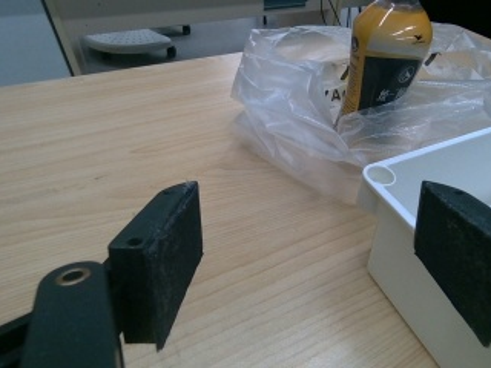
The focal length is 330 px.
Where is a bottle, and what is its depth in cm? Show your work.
Location: (393, 29)
Endpoints: (351, 53), (419, 63)
Size in the image = √((419 − 351)² + (63 − 53)²) = 69 px
True size ≈ 5.0 cm
Distance = focal length × true size / size in the image = 330 × 5.0 / 69 = 23.9 cm
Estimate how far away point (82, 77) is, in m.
0.419
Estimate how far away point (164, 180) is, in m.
0.290
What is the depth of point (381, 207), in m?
0.186
